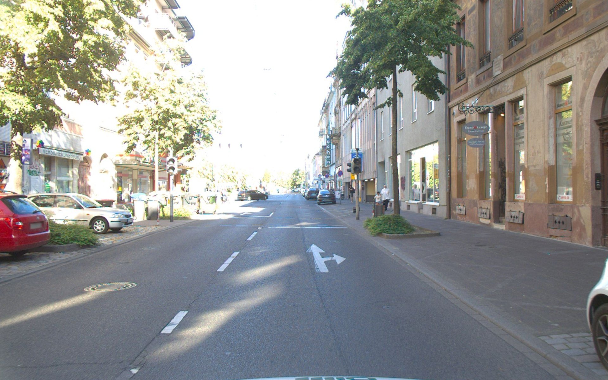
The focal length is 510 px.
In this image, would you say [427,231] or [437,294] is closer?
[437,294]

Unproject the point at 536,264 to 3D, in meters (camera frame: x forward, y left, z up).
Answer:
(9.37, -4.17, -1.36)

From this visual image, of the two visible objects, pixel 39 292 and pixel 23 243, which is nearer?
pixel 39 292

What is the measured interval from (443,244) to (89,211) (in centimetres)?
1230

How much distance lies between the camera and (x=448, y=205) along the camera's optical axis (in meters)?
21.7

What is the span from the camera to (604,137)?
443 inches

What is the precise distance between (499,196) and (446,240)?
3.61m

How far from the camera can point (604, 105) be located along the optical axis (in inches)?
446

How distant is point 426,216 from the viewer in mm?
23152

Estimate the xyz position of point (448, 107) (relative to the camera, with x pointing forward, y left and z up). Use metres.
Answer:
(21.52, -5.88, 3.19)

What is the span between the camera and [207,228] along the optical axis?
67.8 ft

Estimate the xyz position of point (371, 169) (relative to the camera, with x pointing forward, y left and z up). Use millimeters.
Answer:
(43614, -5307, 1395)

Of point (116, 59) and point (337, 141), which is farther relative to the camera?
point (337, 141)

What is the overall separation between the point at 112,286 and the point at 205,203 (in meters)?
25.4

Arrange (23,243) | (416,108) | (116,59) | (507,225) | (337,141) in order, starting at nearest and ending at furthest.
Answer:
(23,243), (116,59), (507,225), (416,108), (337,141)

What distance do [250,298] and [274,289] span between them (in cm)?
67

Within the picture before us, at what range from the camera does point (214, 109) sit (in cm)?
3946

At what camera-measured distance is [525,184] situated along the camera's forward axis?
49.2 ft

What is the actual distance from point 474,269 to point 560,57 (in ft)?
21.3

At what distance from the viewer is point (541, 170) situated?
1373 centimetres

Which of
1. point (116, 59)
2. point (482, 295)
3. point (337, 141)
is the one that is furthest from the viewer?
point (337, 141)

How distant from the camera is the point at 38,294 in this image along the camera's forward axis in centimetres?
782

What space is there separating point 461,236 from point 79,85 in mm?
12359
